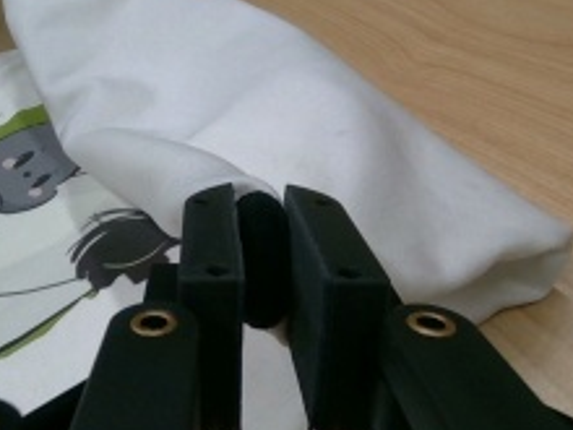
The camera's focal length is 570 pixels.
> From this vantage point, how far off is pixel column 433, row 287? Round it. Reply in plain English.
Seen from the camera, pixel column 433, row 287 lies at a depth of 13cm.
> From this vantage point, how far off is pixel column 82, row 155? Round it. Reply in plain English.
Seen from the camera, pixel column 82, row 155 lies at a depth of 20cm.
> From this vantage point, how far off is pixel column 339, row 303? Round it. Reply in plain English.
Seen from the camera, pixel column 339, row 303 lies at a depth of 8cm.
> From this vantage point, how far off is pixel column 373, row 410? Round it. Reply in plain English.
Seen from the camera, pixel column 373, row 410 lies at a depth of 8cm.
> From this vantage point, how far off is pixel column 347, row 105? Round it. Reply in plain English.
Seen from the camera, pixel column 347, row 105 lies at a depth of 15cm.
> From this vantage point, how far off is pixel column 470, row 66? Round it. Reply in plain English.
Seen from the camera, pixel column 470, row 66 lies at a depth of 23cm.
